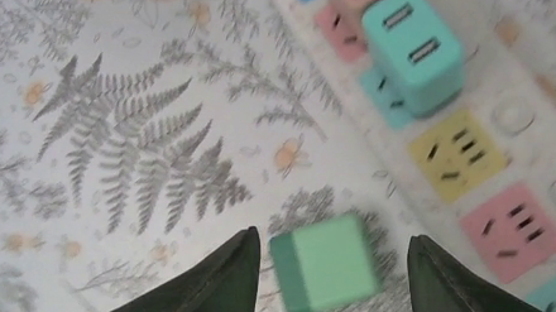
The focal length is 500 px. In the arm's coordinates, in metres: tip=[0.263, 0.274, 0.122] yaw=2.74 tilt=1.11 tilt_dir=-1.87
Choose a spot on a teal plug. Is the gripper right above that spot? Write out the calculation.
Teal plug: at (412, 51)
Going straight down, the gripper lands at: (373, 264)
Gap right in the picture ≈ 0.024 m
Gap up in the picture ≈ 0.076 m
Picture right, in the arm's axes = (cos(yaw), sin(yaw)) = (cos(2.74), sin(2.74)) = (-0.920, 0.391)
Picture up, in the arm's axes = (-sin(yaw), cos(yaw)) = (-0.391, -0.920)
Move = gap right × picture right + gap up × picture up = 0.024 × (-0.920, 0.391) + 0.076 × (-0.391, -0.920) = (-0.052, -0.061) m
Goal = tip + move = (0.263, 0.274) + (-0.052, -0.061) = (0.211, 0.213) m
Distance to move = √((-0.052)² + (-0.061)²) = 0.080 m
Lined up (within 0.02 m)? 0.080 ≥ 0.02, so no
